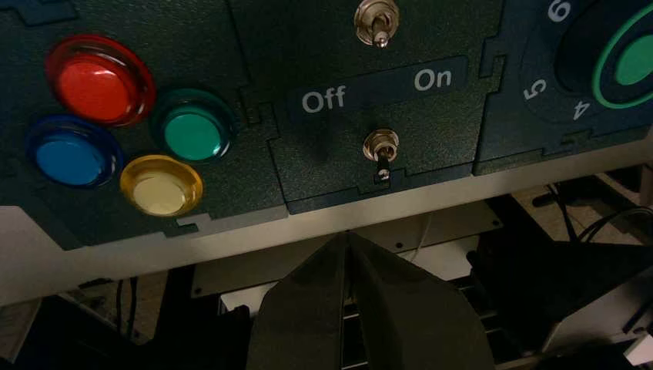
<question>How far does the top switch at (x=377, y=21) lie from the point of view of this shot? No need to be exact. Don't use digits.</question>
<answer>one hundred eighteen millimetres</answer>
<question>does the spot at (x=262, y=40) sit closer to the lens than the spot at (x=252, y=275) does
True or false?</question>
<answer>true</answer>
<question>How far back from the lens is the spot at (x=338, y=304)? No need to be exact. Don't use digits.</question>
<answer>seventy-nine millimetres</answer>
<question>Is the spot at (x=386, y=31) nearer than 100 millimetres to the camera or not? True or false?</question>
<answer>false</answer>
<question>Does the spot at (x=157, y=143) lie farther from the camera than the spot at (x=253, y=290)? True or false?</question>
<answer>false</answer>
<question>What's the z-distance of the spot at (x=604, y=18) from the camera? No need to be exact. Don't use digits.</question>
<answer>one hundred twenty-nine millimetres</answer>
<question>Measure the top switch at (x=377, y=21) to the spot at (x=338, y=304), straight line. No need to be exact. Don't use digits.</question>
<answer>ninety-six millimetres</answer>
